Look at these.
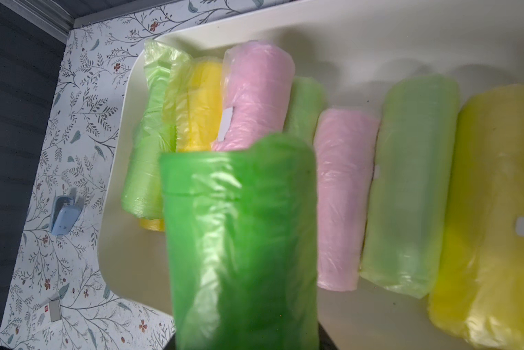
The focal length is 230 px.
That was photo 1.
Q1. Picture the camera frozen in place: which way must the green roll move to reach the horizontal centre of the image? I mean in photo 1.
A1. left

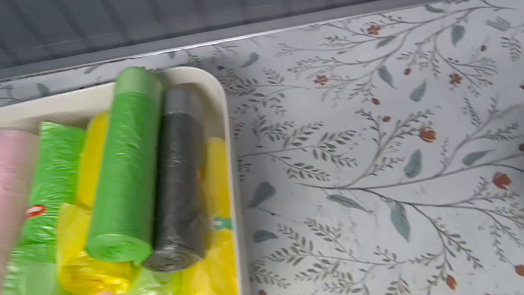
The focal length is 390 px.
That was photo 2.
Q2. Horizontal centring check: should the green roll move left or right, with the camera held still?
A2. right

